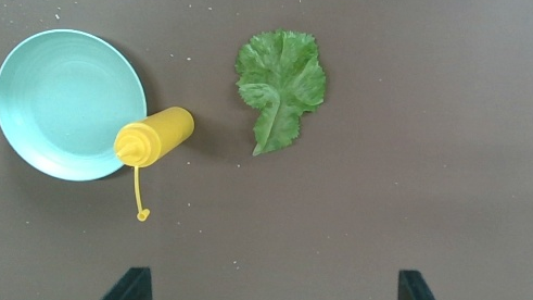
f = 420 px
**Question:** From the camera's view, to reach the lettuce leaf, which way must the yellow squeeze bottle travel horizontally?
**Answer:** right

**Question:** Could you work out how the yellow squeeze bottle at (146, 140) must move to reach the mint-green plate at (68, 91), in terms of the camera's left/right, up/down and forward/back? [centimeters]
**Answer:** left: 15.7 cm; up: 6.1 cm; forward: 13.8 cm

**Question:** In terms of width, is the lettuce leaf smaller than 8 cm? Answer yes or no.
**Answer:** no

